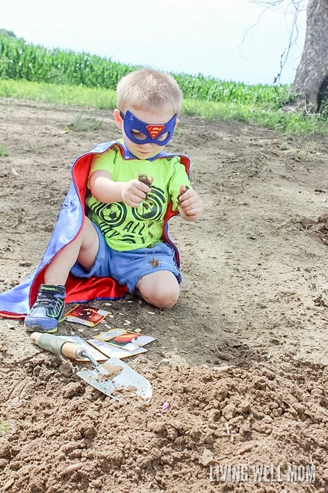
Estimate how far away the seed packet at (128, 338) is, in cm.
225.6
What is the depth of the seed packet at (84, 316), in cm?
244.9
